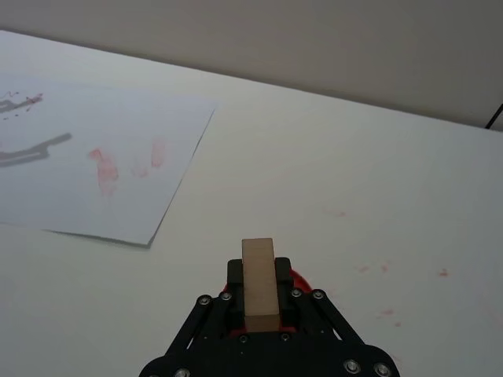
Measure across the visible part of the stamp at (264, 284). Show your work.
Real size ≈ 1.6 cm
Endpoints: (243, 285), (276, 284)
Apparent size = √((276 − 243)² + (285 − 284)²) = 33 px
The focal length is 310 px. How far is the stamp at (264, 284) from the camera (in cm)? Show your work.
Depth = focal length × real size ÷ apparent size = 310 × 1.6 ÷ 33 = 15.0 cm
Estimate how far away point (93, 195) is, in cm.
26.5
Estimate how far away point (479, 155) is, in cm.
32.9
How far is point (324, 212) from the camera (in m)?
0.266
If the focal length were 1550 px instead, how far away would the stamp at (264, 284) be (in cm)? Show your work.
Depth = focal length × real size ÷ apparent size = 1550 × 1.6 ÷ 33 = 75.2 cm
